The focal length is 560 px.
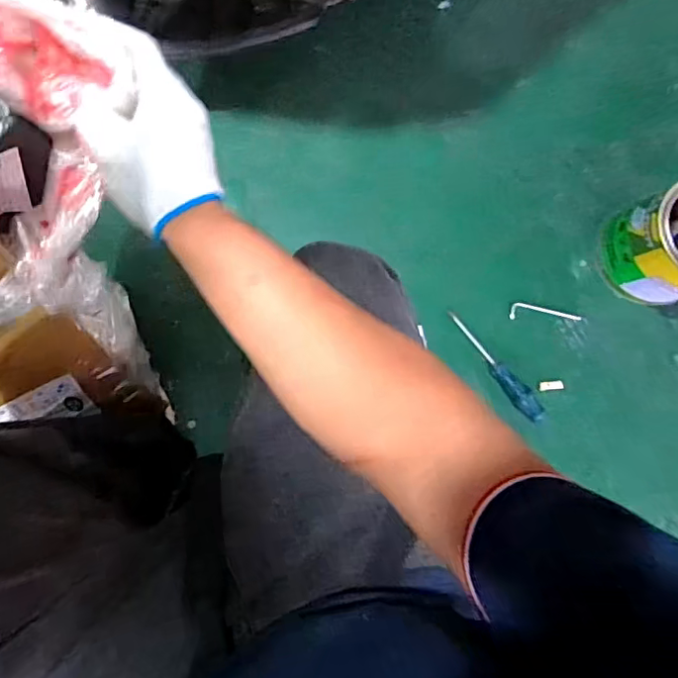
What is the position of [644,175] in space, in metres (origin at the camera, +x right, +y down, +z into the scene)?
(0.485, -0.270, 0.959)

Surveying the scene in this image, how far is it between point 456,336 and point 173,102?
656 mm

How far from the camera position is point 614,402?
35.76 inches

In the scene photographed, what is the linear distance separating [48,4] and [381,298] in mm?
432

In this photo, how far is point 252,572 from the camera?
458mm

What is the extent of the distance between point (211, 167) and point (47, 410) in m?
0.348

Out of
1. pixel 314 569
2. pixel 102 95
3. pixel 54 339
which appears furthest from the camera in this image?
pixel 54 339

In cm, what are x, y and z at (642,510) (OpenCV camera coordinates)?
(42.6, 23.7, 91.2)

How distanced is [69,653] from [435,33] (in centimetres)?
101.7

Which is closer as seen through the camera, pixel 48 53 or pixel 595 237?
pixel 48 53

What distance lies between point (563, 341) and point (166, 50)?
0.757 meters

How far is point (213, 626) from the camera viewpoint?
42.9 centimetres

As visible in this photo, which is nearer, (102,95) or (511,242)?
(102,95)

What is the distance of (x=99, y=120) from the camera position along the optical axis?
0.355 meters

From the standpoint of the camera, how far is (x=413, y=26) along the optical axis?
957 mm

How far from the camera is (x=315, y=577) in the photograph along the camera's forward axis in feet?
1.541

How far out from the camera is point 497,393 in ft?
2.980

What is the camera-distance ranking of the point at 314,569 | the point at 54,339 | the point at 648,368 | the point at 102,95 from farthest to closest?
the point at 648,368
the point at 54,339
the point at 314,569
the point at 102,95

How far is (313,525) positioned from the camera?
19.21 inches

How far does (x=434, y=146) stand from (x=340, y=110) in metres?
0.178

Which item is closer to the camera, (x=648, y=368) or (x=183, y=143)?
(x=183, y=143)

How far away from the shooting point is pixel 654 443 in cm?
90.5

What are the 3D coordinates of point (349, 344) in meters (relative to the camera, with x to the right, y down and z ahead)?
(0.005, 0.002, 0.382)
